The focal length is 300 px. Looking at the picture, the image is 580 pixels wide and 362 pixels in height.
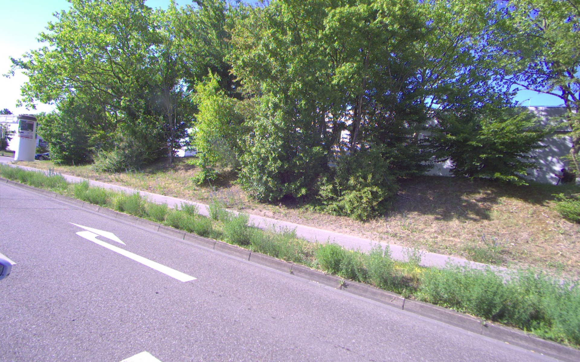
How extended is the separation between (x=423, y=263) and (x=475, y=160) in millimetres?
7442

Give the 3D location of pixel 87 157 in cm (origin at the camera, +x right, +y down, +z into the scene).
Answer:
(-1649, -251, 2409)

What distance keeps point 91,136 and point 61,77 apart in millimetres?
3654

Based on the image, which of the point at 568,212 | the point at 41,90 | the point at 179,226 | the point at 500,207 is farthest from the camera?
the point at 41,90

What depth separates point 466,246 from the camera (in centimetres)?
803

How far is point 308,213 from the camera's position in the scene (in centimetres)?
1133

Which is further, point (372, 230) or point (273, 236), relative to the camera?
point (372, 230)

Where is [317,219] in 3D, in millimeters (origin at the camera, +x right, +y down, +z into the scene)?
(922, 1049, 10646)

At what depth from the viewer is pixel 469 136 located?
10.4 meters

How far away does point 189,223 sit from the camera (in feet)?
23.6

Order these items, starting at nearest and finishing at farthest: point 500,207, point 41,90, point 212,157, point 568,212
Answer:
1. point 568,212
2. point 500,207
3. point 212,157
4. point 41,90

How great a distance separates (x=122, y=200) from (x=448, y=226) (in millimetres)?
10188

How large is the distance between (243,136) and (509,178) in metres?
10.9

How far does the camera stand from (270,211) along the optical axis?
37.6 feet

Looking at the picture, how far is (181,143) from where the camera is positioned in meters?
25.5

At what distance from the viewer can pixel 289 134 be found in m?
11.6

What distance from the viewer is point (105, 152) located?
2135 centimetres

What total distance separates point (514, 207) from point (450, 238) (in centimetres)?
312

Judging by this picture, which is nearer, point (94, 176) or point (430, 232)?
point (430, 232)

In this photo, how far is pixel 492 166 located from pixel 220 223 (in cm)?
1010

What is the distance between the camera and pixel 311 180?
12.0 meters

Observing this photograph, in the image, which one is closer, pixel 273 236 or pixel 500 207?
pixel 273 236

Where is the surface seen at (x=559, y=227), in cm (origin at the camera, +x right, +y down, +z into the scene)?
(788, 107, 878)
